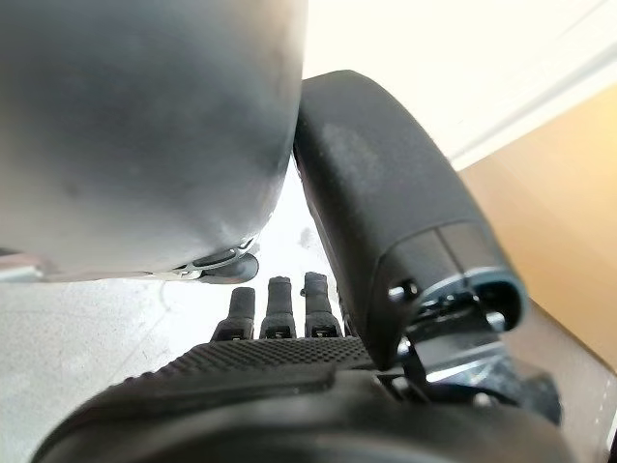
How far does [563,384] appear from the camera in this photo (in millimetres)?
770

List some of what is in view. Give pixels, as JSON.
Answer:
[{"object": "grey speckled floor", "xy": [76, 339]}]

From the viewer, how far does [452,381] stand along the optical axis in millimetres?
46

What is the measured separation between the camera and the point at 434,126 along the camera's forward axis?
0.511 metres

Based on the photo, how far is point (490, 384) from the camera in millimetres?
46
